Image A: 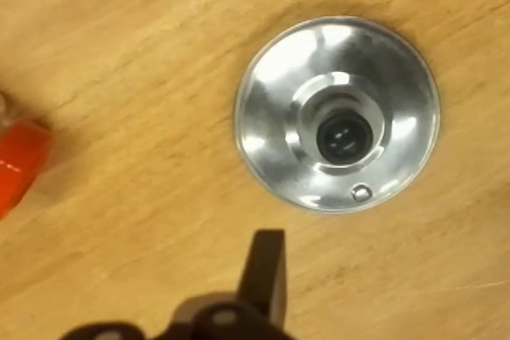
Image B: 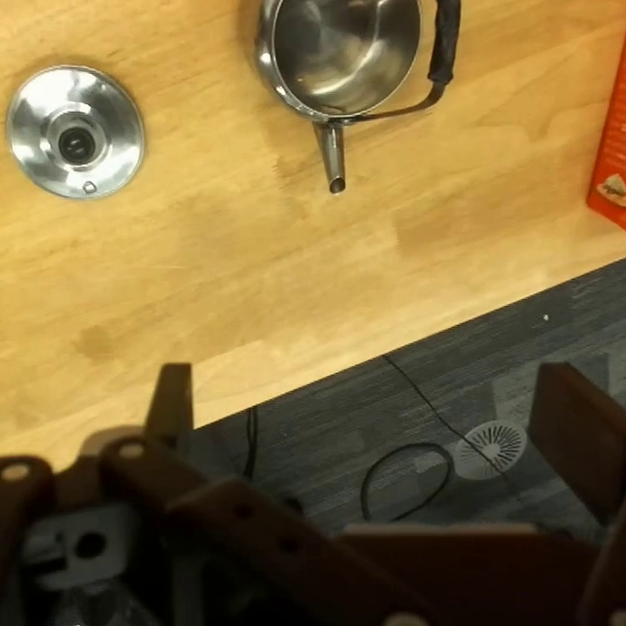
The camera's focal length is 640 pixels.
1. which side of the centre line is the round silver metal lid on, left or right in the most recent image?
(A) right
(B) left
B
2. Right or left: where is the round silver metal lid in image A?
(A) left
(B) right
B
